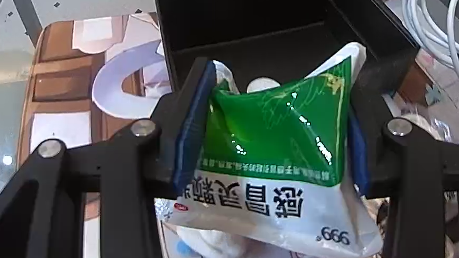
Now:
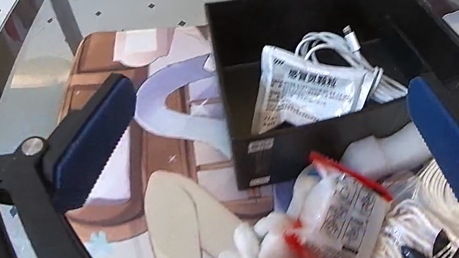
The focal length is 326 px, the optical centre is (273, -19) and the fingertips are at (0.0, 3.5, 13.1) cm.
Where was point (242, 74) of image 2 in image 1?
[191, 57]
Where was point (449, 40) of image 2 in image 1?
[389, 22]
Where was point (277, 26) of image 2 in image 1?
[224, 11]
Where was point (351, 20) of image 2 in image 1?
[297, 4]
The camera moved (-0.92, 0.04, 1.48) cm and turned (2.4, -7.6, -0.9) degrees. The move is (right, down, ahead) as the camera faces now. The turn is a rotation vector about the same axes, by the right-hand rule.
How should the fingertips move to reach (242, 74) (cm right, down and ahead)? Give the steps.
Same point in image 1: (191, 57)
Lens distortion: small
Without the rotation = (191, 57) rotated by (-2.4, 7.6, 0.9) degrees = (234, 69)
Parallax in x = 234 − 242 = -8 px, too small to triangulate
Depth by eye ≈ 26.7 cm
Right of the camera ≈ -2.6 cm
Down from the camera ≈ 7.9 cm
From the fingertips = (right, down, depth) − fingertips = (-2.6, 7.9, 26.7) − (0.0, 3.5, 13.1) = (-2.6, 4.4, 13.6) cm
Would the fingertips close on that exact spot? no
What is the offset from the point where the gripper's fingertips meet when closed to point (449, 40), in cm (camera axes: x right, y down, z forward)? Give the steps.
Same point in image 1: (389, 22)
Lens distortion: too large to triangulate
Depth by eye ≈ 21.5 cm
Right of the camera ≈ 13.2 cm
Down from the camera ≈ 4.5 cm
From the fingertips = (right, down, depth) − fingertips = (13.2, 4.5, 21.5) − (0.0, 3.5, 13.1) = (13.2, 1.0, 8.4) cm
Would the fingertips close on that exact spot? no
